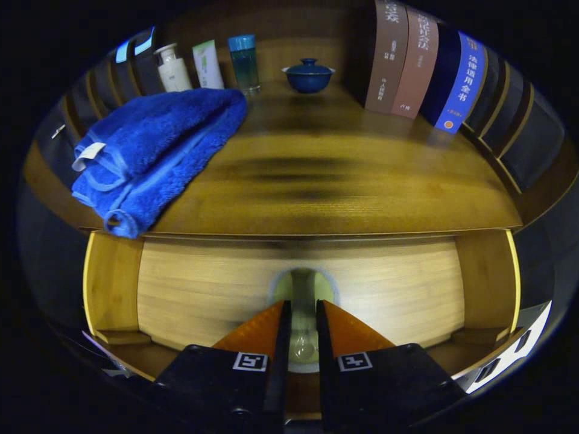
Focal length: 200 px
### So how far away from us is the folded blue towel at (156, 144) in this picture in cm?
12 cm, roughly.

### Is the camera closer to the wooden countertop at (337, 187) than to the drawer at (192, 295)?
Yes.

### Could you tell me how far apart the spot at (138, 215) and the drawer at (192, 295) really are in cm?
It comes to 15 cm.

